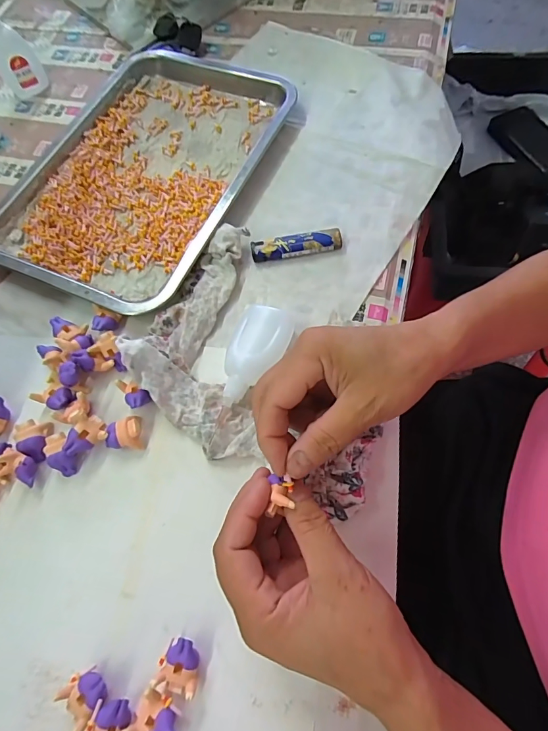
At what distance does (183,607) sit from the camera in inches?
10.23

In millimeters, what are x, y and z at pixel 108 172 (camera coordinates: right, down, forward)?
(-169, -197, 428)

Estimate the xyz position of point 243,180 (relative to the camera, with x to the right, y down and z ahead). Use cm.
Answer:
(-2.9, -17.4, 39.2)

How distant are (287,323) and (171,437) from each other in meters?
0.124

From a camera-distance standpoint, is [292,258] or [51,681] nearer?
[51,681]

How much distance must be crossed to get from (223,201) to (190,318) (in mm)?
118

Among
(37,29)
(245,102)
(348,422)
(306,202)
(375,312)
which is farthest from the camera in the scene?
(37,29)

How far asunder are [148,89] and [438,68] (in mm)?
329

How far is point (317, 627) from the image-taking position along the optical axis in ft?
0.640

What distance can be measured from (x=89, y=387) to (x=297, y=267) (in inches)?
7.95

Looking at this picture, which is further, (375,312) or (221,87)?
(221,87)

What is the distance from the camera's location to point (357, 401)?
0.229m

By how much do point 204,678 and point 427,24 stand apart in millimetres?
677

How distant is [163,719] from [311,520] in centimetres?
14.4

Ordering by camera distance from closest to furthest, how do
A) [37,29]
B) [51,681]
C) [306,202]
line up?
[51,681]
[306,202]
[37,29]

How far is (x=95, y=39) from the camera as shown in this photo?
533 mm

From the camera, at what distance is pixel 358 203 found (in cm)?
39.1

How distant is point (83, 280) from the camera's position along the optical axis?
1.243ft

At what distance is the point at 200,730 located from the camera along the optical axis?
236 millimetres

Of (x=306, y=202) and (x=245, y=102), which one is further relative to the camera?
(x=245, y=102)

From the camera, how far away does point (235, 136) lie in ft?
1.444

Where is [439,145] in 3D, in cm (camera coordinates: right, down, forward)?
(16.5, -21.8, 40.9)

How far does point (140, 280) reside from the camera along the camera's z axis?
374 mm
